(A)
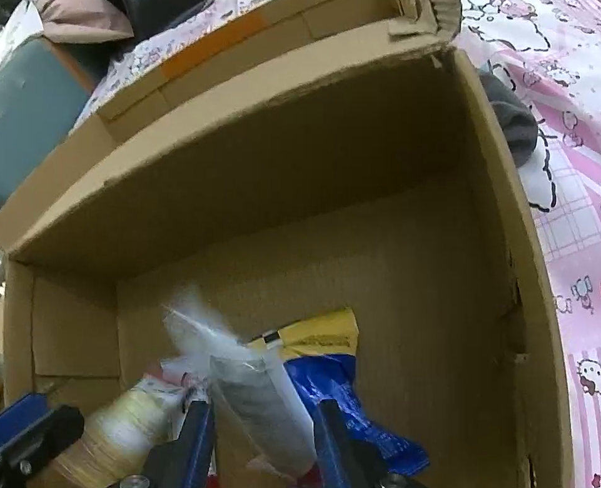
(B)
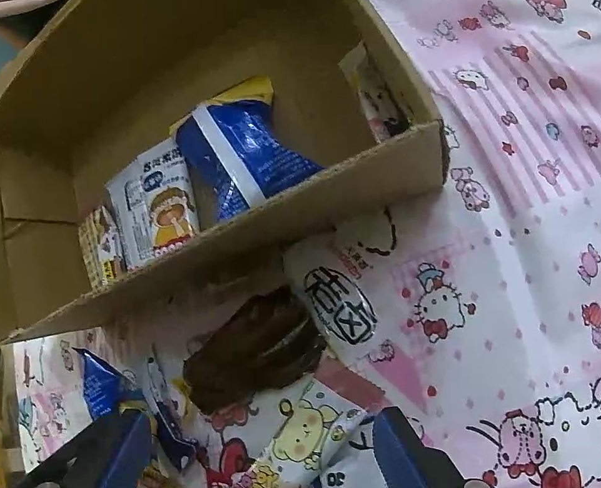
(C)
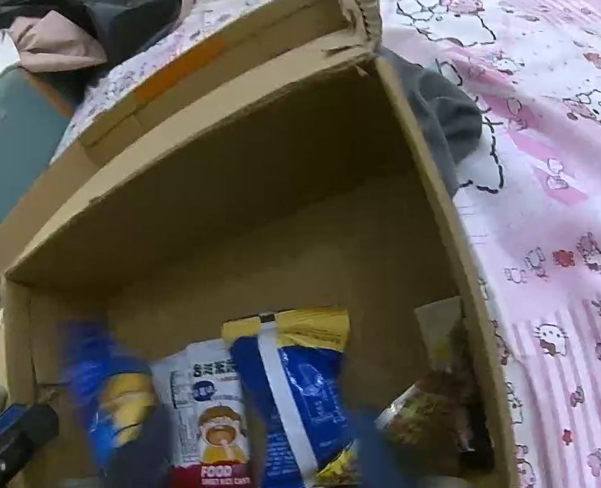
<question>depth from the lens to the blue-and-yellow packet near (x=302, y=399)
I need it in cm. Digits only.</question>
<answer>18.1</answer>
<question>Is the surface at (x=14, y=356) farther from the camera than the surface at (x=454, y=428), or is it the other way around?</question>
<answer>surface at (x=14, y=356)</answer>
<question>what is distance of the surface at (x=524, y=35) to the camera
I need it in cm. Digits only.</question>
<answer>26.2</answer>
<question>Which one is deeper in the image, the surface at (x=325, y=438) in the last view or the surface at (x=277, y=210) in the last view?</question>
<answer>surface at (x=277, y=210) in the last view</answer>
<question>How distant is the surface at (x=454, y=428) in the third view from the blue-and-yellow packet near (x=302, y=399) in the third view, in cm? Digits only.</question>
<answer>7.9</answer>
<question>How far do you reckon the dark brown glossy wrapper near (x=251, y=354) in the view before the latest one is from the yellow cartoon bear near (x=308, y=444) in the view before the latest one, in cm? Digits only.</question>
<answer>6.0</answer>
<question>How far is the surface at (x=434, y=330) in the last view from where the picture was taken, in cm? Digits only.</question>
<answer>18.9</answer>
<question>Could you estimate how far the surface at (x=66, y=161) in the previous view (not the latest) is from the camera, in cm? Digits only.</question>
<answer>31.2</answer>
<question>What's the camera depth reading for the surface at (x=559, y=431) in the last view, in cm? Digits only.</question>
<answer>14.9</answer>
